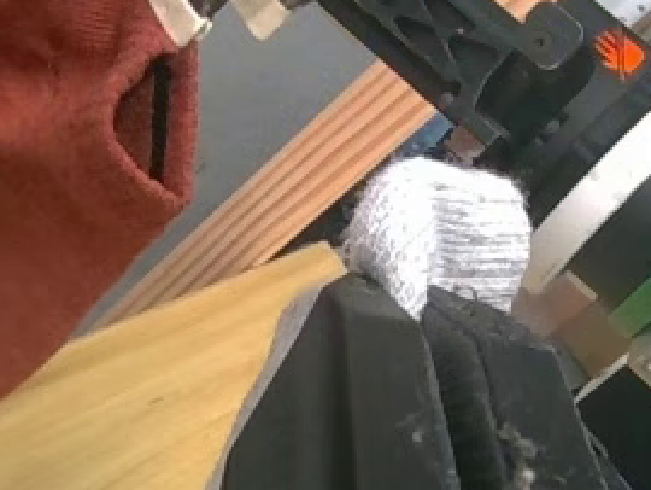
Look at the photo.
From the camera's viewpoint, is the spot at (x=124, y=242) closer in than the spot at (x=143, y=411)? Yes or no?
yes

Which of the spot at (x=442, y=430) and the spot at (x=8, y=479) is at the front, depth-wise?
the spot at (x=442, y=430)

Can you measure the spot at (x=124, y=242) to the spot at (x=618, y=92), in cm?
about 16.5 cm

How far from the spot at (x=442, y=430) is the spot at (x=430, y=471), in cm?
about 0.5 cm

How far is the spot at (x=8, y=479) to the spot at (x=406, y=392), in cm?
about 35.0 cm

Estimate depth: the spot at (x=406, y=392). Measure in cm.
about 7.0 cm

